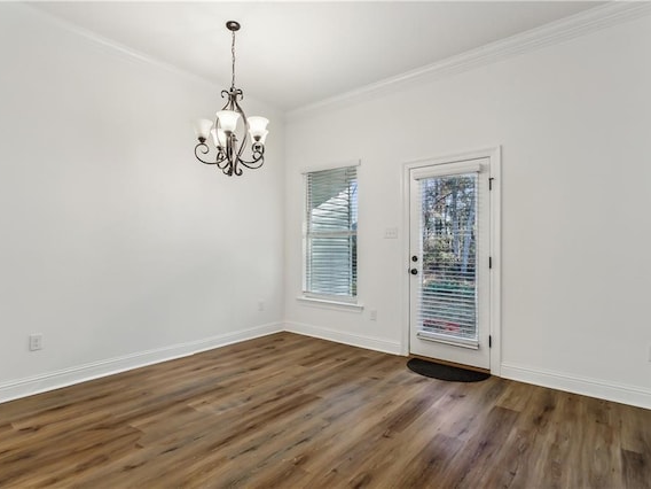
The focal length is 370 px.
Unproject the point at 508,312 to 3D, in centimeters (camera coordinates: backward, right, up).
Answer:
(-347, 169, -63)

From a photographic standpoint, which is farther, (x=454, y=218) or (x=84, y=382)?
(x=454, y=218)

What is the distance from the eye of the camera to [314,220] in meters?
5.02

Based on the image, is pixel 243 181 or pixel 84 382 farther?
pixel 243 181

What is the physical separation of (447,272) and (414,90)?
201 cm

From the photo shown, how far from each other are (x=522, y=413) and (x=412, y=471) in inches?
46.8

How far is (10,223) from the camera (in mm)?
2769

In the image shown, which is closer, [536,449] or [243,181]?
[536,449]

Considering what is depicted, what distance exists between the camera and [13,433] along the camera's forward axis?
2.28 metres

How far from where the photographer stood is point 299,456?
2104 millimetres

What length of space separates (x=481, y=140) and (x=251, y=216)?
2.80m

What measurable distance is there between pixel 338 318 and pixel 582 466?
2.90m

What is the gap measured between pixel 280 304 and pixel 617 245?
12.3 feet

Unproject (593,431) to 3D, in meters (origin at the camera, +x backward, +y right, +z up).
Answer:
(-2.46, 1.74, -1.21)

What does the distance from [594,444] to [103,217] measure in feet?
13.4

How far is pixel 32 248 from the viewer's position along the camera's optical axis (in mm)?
2877

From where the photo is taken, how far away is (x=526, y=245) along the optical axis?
3380mm

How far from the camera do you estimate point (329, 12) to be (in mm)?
2928

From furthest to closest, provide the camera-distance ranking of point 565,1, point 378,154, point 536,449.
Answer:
point 378,154 → point 565,1 → point 536,449

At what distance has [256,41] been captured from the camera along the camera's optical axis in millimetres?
3341

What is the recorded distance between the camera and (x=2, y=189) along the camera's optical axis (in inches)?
108

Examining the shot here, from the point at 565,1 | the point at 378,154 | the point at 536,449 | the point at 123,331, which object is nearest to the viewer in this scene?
the point at 536,449

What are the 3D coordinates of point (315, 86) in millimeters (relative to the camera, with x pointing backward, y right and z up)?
(-4330, -119, 1857)
